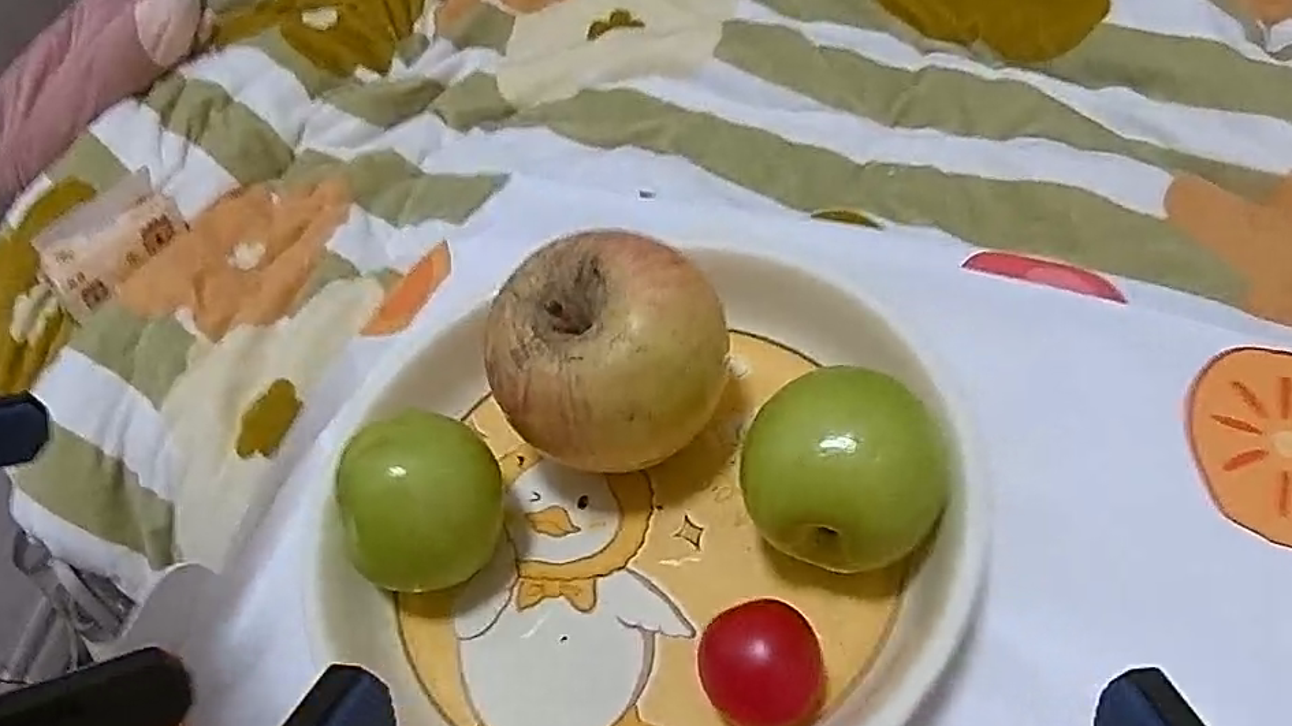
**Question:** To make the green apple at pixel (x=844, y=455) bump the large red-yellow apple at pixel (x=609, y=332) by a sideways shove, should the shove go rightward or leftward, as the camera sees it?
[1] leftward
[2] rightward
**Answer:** 1

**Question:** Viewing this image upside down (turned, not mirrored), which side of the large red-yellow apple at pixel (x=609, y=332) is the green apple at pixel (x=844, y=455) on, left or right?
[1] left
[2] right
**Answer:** 1

